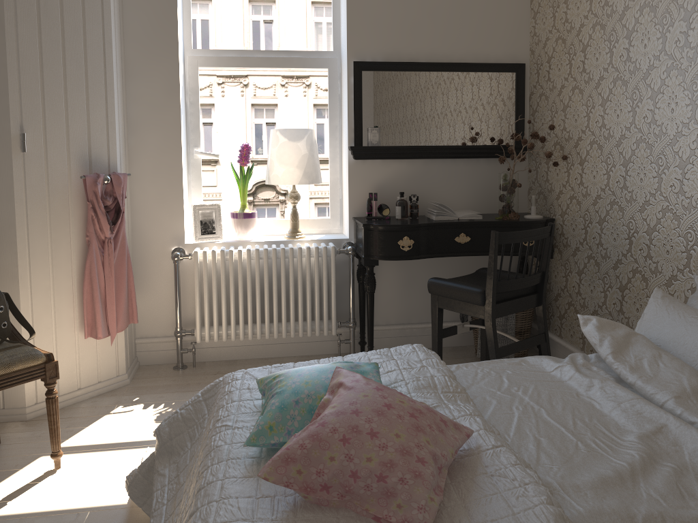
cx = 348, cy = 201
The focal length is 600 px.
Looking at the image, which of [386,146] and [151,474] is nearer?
[151,474]

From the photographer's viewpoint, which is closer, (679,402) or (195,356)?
(679,402)

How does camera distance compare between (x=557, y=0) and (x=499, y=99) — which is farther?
(x=499, y=99)

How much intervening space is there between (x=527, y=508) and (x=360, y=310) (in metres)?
2.46

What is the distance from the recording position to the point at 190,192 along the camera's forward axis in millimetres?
3686

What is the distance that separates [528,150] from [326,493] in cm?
287

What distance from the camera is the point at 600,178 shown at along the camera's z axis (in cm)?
294

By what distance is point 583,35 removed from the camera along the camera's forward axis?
10.1 feet

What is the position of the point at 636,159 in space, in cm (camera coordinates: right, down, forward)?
(127, -18, 266)

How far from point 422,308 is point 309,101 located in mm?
1462

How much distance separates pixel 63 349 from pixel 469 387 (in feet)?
6.67

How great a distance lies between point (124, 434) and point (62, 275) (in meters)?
0.81

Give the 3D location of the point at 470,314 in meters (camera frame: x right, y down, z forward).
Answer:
(0.56, 0.52, 2.77)

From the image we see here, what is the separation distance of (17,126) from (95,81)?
1.47ft

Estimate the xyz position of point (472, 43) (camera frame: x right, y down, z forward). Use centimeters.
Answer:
(74, -95, 361)

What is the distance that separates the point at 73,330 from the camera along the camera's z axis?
292 cm

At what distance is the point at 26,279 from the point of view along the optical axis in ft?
8.98

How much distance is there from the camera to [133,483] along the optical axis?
6.25ft

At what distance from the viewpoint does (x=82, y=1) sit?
2.91m

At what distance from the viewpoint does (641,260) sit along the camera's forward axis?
2.64 m

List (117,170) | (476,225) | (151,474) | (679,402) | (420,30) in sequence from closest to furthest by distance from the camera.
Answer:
(679,402) < (151,474) < (117,170) < (476,225) < (420,30)

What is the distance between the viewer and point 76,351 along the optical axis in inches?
116

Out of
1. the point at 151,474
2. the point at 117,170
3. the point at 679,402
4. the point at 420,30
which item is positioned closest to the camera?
the point at 679,402
